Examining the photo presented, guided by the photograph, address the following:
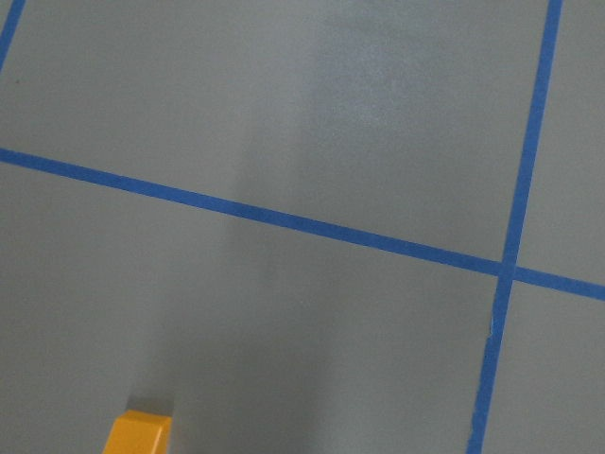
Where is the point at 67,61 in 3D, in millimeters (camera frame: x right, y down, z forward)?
(-178, -124, 330)

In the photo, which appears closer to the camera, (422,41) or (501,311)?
(501,311)

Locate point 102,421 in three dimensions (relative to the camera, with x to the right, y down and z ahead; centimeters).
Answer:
(-13.6, 13.2, 29.5)

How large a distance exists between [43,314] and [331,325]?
201mm

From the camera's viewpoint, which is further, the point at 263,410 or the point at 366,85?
the point at 366,85

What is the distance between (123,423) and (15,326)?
0.107 metres

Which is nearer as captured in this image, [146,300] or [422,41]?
[146,300]

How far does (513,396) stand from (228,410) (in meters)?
0.191

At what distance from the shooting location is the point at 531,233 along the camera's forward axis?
305 mm

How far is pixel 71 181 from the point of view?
0.317 meters

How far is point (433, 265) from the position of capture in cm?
30.4

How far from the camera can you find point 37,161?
320mm

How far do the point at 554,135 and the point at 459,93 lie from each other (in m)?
0.074

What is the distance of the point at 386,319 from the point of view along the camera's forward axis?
299 mm

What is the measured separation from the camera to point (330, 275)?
0.998 ft

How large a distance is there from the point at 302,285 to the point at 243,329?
51 millimetres

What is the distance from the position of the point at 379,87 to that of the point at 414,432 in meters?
0.242

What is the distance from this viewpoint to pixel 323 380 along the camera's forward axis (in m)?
0.295

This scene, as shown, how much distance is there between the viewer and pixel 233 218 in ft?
1.021

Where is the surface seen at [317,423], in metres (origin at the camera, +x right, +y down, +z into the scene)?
(0.009, 0.132, 0.292)

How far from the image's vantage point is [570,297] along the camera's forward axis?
0.980 feet
